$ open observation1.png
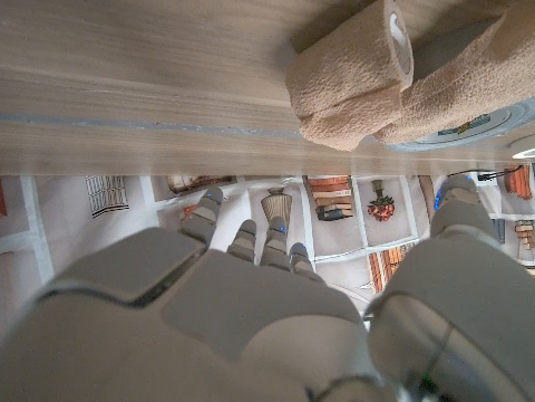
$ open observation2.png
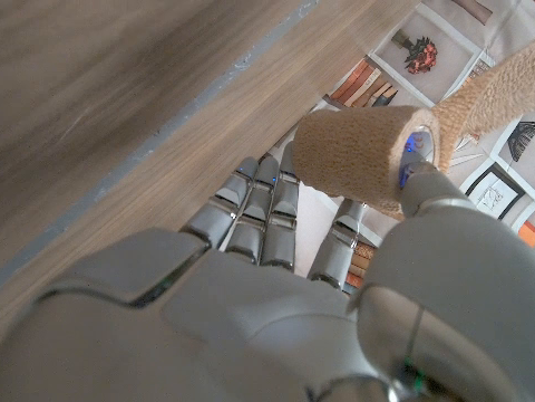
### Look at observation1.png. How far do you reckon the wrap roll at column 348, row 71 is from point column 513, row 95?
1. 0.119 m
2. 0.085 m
1

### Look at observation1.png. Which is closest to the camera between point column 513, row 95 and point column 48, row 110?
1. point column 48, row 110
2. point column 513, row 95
2

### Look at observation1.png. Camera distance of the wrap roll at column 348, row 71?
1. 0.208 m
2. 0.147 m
2

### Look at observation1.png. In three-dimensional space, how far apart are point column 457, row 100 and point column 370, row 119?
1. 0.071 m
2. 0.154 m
1

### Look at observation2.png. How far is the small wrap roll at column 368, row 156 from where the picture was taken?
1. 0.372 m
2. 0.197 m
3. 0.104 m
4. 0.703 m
3

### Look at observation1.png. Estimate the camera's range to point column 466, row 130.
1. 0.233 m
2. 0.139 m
1

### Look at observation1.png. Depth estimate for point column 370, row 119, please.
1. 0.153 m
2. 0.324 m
1

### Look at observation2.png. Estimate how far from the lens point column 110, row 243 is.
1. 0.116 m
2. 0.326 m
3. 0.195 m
2

